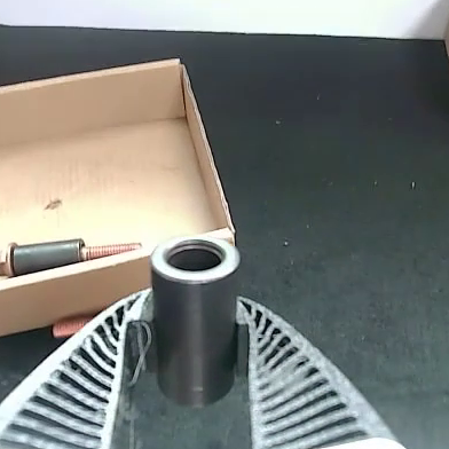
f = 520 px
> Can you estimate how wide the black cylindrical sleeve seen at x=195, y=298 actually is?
18 mm
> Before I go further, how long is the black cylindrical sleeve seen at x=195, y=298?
40 mm
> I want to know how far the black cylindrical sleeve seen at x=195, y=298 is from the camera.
109 mm
